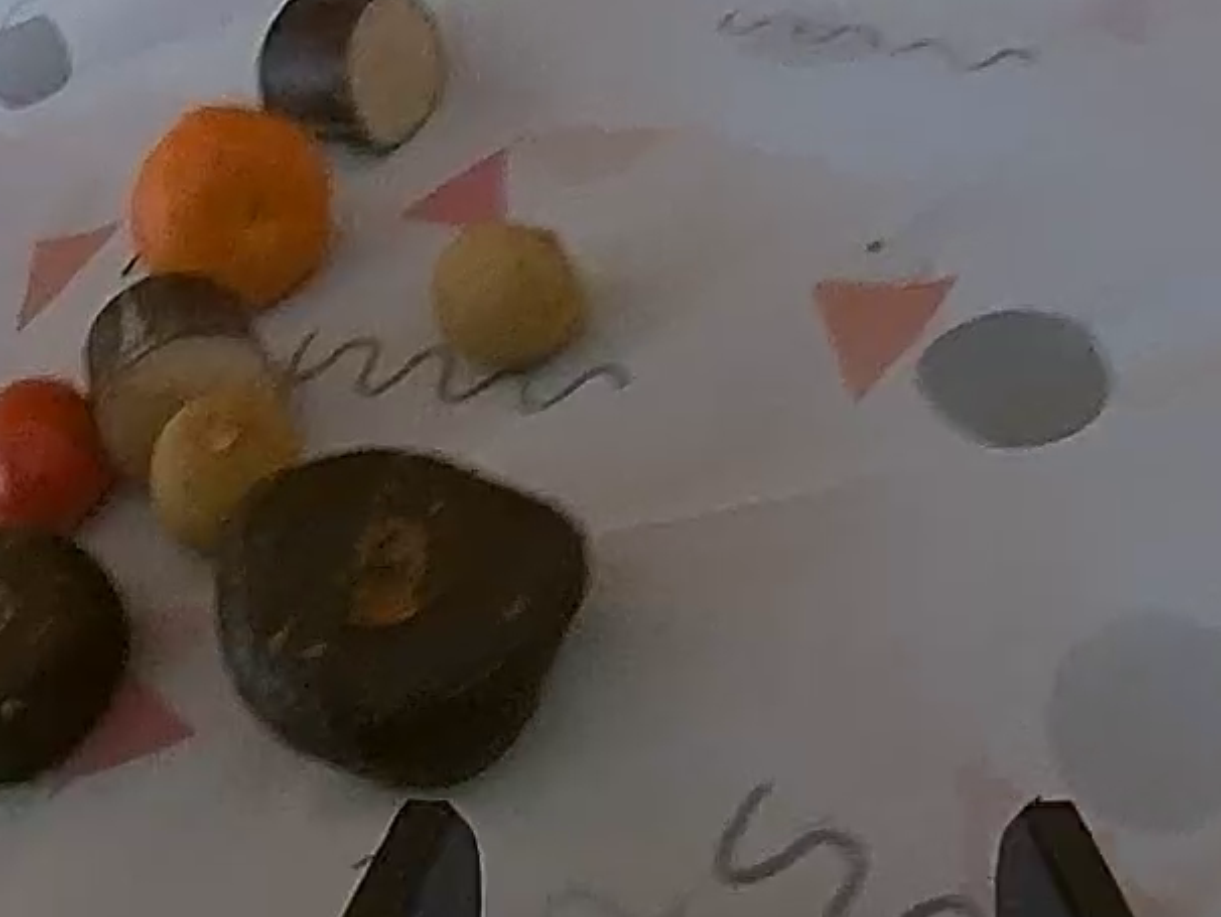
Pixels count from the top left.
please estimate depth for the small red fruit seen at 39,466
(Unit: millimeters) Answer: The small red fruit seen at 39,466 sits about 188 millimeters away.
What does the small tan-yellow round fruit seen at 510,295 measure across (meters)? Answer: 0.025 meters or so.
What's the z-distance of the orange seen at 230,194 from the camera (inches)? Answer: Around 8.4 inches.
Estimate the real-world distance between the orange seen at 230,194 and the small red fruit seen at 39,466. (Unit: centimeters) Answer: Roughly 6.2 centimeters in a straight line.
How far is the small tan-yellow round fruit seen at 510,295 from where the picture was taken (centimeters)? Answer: Estimated at 19.8 centimeters.
